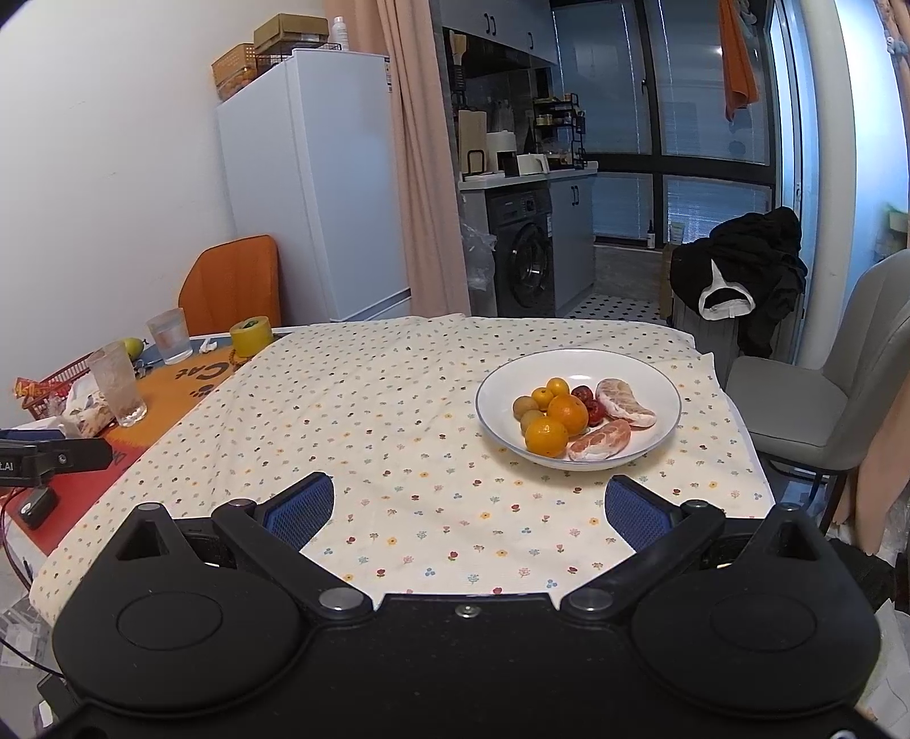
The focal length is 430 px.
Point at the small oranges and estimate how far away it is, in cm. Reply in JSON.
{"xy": [567, 414], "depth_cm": 38.7}
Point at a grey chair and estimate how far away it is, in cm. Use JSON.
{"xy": [825, 398], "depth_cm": 85.6}
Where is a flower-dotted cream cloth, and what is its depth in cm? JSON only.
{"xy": [398, 432], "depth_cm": 45.1}
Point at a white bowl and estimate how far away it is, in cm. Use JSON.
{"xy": [666, 392], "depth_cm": 40.4}
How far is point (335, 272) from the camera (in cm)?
118.1
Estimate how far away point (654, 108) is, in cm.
214.5
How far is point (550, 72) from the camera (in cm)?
241.7
